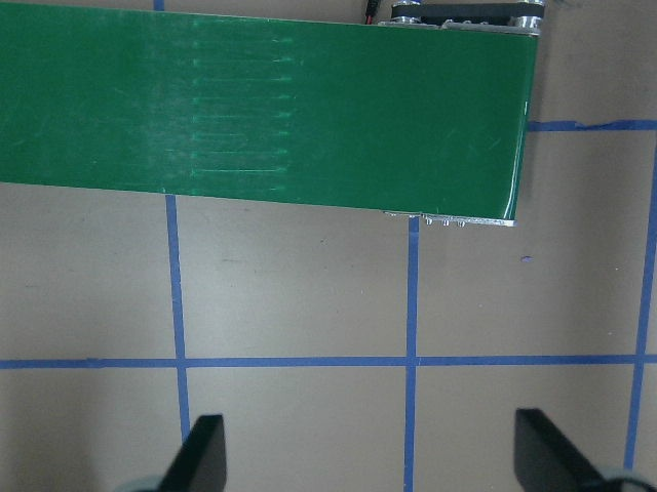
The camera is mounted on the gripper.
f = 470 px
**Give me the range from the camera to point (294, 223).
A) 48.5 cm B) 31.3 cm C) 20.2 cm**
A

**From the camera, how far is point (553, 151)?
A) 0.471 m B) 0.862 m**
A

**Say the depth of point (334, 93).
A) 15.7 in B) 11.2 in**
A

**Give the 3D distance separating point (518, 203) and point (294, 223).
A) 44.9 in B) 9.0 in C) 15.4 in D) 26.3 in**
B

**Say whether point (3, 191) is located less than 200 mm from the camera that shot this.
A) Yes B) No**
B

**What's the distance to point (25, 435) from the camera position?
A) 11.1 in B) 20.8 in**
B

